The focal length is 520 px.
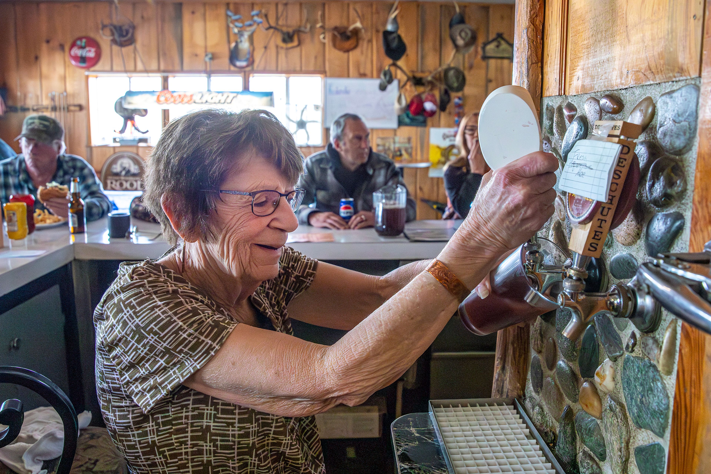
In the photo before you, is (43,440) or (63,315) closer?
(43,440)

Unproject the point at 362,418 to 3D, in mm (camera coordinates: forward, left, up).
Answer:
(2102, -29, -730)

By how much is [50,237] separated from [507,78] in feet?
15.0

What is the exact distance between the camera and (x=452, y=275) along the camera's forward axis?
0.83 metres

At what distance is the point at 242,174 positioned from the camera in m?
1.02

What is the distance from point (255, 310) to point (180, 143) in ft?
1.42

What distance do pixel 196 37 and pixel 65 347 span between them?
3970 millimetres

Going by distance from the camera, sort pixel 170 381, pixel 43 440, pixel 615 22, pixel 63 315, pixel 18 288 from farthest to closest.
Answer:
pixel 63 315 → pixel 18 288 → pixel 43 440 → pixel 170 381 → pixel 615 22

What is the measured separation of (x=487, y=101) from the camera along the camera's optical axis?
2.62ft

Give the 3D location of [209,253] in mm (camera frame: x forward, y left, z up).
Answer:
(1084, 303, -34)

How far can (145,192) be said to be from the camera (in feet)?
3.76

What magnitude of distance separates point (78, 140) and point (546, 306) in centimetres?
563

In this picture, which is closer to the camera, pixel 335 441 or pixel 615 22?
pixel 615 22

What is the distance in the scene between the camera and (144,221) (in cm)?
272

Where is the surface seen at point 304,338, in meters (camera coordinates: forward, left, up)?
(2.29, 0.22, -0.45)

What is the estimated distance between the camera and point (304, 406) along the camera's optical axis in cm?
92

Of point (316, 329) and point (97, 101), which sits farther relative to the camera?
point (97, 101)

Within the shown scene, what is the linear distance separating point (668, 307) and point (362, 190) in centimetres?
322

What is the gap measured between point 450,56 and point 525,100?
493cm

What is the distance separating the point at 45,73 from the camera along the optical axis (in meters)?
5.32

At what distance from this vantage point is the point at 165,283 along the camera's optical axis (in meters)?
0.98

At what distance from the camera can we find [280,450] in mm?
1060

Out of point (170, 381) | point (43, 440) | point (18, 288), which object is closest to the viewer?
point (170, 381)
